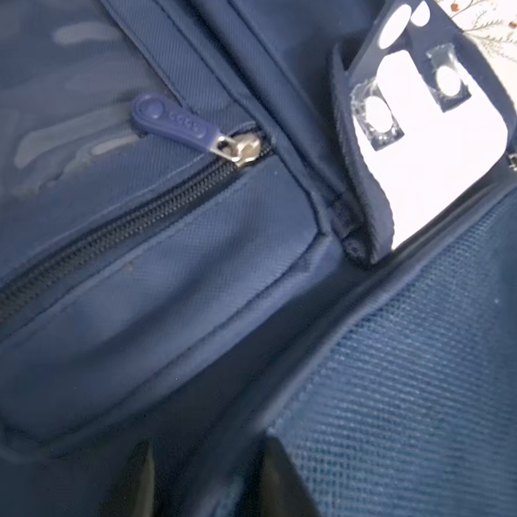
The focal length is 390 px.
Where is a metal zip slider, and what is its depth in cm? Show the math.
Position in the image: (159, 116)
Opposite edges: (132, 104), (259, 156)
Span in the image = sqrt((259 - 132)^2 + (156 - 104)^2) = 137 px
Real span: about 4.9 cm
Depth = focal length * real span / span in the image = 390 * 4.9 / 137 = 13.9 cm
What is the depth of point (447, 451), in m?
0.119
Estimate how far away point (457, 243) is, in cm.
14.1
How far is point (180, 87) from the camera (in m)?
0.151
